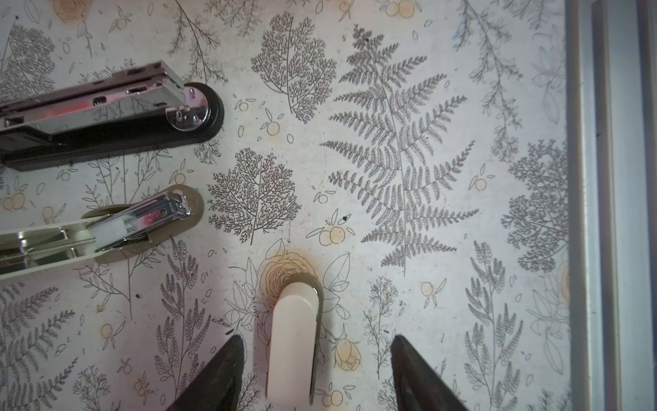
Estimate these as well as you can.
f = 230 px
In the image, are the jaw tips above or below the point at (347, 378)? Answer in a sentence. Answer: In the image, the jaw tips are above the point at (347, 378).
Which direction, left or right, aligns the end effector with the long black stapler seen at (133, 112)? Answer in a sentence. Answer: From the hand's current position, the long black stapler seen at (133, 112) is to the left.
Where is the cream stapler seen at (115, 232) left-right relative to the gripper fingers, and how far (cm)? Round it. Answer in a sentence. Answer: The off-center distance of the cream stapler seen at (115, 232) from the gripper centerline is 12 centimeters to the left.
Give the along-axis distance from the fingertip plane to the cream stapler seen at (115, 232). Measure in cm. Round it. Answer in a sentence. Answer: Ignoring sideways offset, the cream stapler seen at (115, 232) is ahead of the fingertips along the gripper's axis by 6 centimeters.
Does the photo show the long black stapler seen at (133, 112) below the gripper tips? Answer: No.
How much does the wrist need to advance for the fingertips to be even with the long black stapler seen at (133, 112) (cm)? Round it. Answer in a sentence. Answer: In the pointing direction, the distance still to close between the jaws and the long black stapler seen at (133, 112) is 9 centimeters.
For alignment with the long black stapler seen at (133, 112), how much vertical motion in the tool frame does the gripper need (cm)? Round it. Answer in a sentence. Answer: In the gripper's own frame, the long black stapler seen at (133, 112)'s up/down displacement from the approach line is 8 centimeters up.
